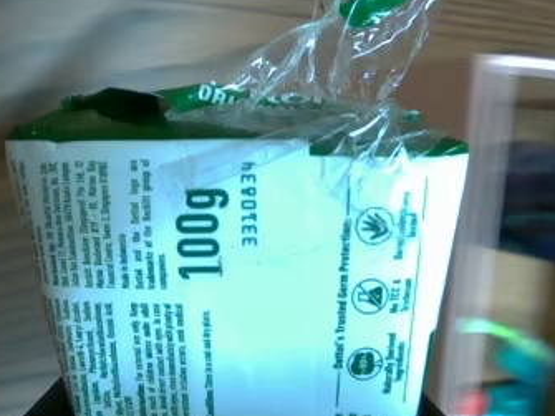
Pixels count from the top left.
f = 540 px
the spot at (163, 386) depth (from camera) (cm) = 6.6
distance the spot at (163, 386) to the spot at (338, 297) (cm) = 2.5
the spot at (496, 48) camera distance (cm) = 26.6
the spot at (338, 297) distance from viewpoint (cm) = 6.2
depth of the spot at (434, 275) (cm) = 6.1
the spot at (95, 377) depth from viewpoint (cm) = 6.5
the spot at (224, 234) depth (cm) = 5.9
